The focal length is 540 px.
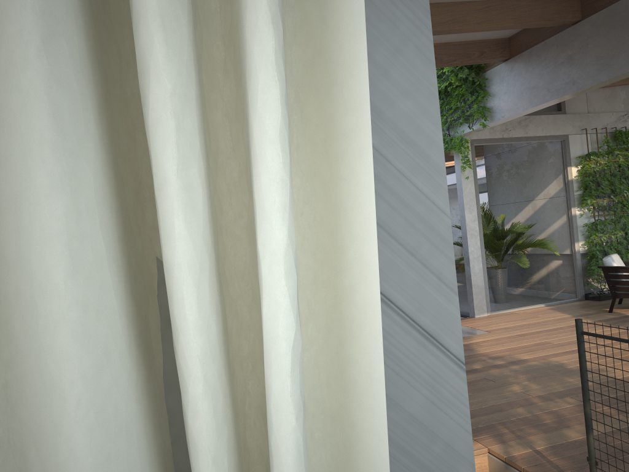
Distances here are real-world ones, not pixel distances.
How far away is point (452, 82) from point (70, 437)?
24.5 feet

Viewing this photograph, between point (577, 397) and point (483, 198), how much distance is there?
4443 millimetres

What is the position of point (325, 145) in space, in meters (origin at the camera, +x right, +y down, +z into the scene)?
(0.01, -0.11, 0.64)

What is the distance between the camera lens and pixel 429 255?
78cm

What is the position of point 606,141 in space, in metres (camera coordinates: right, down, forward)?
(4.68, -1.51, 8.73)

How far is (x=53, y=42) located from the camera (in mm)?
483

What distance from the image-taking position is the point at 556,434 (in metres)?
3.57

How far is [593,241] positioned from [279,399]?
918cm

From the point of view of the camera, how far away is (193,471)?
0.56 m

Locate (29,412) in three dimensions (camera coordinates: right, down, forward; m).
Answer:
(-0.27, 0.17, 0.52)

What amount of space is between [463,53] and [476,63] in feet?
0.92

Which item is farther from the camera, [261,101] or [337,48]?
[337,48]

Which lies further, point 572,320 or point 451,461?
point 572,320

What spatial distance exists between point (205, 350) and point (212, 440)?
92 millimetres

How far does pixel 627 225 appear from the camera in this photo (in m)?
8.78

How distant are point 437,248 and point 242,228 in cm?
30

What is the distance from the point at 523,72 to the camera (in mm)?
6580

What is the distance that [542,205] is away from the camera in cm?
856

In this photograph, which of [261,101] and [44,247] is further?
[261,101]

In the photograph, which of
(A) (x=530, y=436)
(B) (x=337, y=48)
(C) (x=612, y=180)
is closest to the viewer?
(B) (x=337, y=48)

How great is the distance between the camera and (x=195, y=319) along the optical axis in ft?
1.75

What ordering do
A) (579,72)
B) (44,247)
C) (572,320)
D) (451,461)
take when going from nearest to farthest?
1. (44,247)
2. (451,461)
3. (579,72)
4. (572,320)

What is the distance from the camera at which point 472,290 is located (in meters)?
8.10
